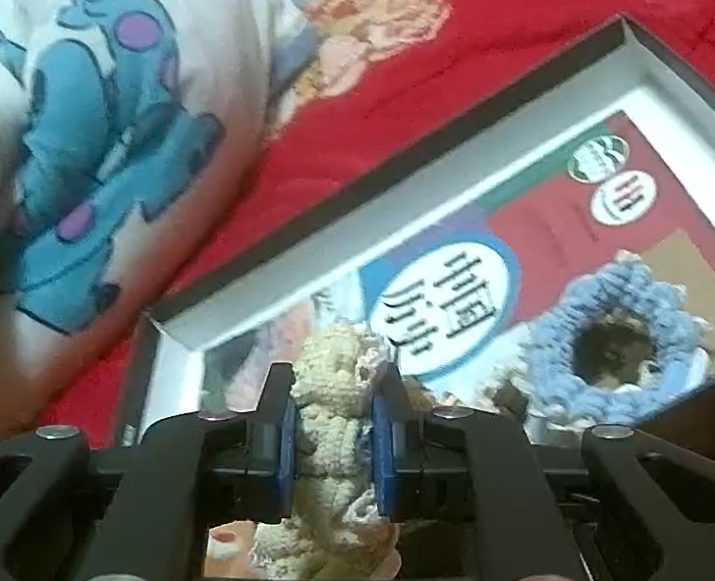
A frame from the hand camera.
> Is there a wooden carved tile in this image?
Nope
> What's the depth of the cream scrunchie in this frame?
12.5 cm
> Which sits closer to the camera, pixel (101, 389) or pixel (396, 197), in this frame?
Pixel (396, 197)
